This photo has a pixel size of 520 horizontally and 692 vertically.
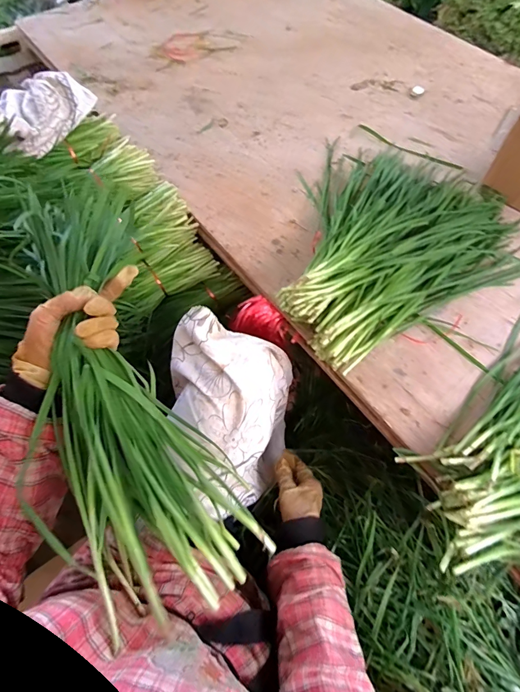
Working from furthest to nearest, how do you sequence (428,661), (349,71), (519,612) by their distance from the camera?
(349,71), (519,612), (428,661)

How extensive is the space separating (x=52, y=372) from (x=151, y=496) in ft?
0.492

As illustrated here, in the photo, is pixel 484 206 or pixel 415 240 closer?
pixel 415 240

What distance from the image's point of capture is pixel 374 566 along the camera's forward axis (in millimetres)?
566

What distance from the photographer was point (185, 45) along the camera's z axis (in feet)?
3.284

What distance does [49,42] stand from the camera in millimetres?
1037

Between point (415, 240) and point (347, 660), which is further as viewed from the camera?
point (415, 240)

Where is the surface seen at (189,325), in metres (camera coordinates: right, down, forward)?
(-0.097, -0.028, 0.516)

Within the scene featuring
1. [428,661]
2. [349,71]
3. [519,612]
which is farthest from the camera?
[349,71]

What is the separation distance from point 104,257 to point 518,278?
632mm

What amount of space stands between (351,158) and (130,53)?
68.0 cm

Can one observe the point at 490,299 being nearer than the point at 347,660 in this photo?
No

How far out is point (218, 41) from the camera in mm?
1010

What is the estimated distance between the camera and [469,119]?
2.706 ft

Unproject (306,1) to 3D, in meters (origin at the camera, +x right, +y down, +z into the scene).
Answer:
(0.135, -0.994, 1.075)

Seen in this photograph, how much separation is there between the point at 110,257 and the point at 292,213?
1.327 feet

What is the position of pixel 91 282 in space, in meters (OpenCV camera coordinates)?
(-0.173, -0.066, 0.384)

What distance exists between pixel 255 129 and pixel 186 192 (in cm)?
24.3

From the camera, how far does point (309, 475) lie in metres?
0.549

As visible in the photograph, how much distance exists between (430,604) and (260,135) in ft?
2.970

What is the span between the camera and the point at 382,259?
1.755 feet

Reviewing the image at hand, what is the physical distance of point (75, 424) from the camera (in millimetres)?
345

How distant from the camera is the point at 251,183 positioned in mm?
742
